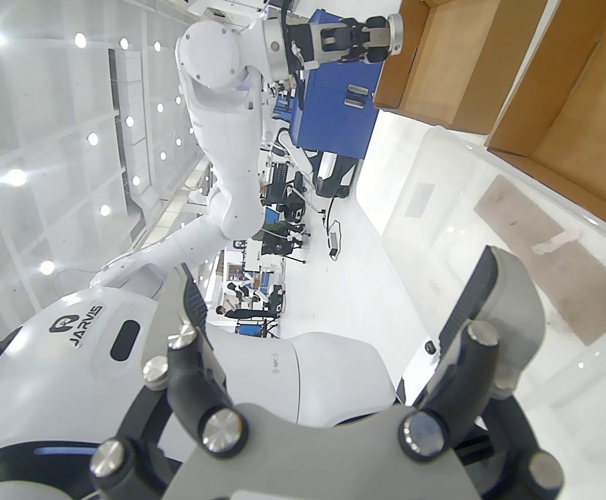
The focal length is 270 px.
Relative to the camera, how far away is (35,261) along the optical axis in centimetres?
383.6

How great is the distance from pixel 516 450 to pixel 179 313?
0.346 feet

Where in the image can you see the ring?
[398, 30]

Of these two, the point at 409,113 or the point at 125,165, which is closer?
the point at 409,113

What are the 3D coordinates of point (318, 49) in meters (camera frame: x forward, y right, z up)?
(0.358, 0.024, 0.272)

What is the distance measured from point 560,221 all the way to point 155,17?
7747 mm

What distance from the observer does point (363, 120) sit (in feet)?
4.573

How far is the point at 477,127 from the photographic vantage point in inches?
13.90

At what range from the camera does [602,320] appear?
22.0cm

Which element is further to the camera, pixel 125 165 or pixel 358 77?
pixel 125 165

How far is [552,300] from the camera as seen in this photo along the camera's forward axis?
0.873ft

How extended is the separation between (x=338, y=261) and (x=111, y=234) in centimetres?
479.0

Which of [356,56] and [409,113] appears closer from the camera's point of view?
[356,56]

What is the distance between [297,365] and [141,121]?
6.716 m

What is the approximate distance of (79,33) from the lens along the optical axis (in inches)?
154.38

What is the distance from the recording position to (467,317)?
8.3 cm

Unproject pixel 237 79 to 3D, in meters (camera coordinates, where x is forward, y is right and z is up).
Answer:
(0.373, -0.088, 0.237)

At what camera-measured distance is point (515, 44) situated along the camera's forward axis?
30.1 centimetres
